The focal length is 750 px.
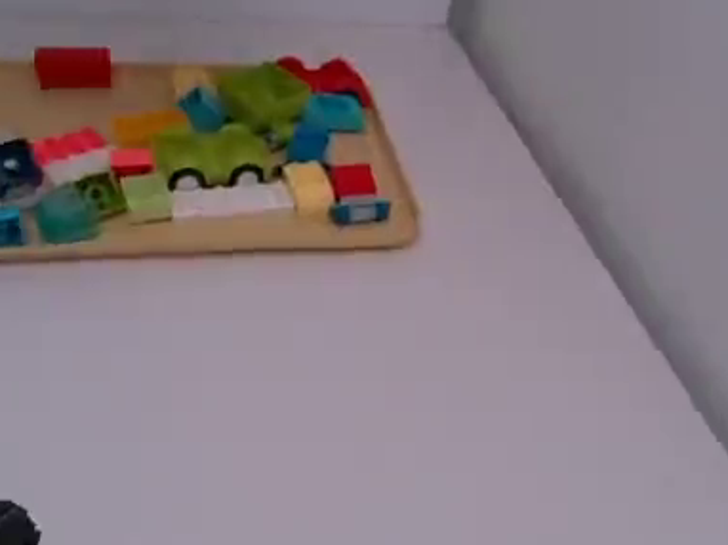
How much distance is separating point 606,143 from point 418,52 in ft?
0.957

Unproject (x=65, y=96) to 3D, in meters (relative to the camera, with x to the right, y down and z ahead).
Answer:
(-0.272, -0.161, 0.687)

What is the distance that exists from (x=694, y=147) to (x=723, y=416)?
0.653 feet

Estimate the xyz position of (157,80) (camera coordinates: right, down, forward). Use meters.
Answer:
(-0.199, -0.185, 0.726)

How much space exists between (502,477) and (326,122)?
37.3 cm

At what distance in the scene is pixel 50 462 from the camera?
0.425m

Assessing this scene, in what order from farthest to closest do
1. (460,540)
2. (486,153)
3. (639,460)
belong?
(486,153) → (639,460) → (460,540)

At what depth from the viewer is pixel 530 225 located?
65.3 cm

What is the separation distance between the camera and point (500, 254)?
2.027ft

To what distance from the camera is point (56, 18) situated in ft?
2.606

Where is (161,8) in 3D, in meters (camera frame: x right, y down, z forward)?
(-0.222, -0.290, 0.822)

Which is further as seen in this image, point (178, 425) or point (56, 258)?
point (56, 258)

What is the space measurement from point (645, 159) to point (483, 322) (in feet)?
0.653

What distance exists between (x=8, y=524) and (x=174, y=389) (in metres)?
0.392

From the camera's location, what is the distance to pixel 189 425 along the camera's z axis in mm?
455

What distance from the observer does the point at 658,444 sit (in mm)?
497

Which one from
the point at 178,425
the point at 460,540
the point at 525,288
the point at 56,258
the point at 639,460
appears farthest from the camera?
the point at 525,288

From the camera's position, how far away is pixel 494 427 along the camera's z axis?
487 millimetres

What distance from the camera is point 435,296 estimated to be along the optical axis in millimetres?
570

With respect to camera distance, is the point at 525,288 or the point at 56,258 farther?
the point at 525,288

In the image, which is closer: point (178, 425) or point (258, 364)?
point (178, 425)

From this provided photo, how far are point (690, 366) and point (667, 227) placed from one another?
0.360ft

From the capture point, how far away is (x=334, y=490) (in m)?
0.438
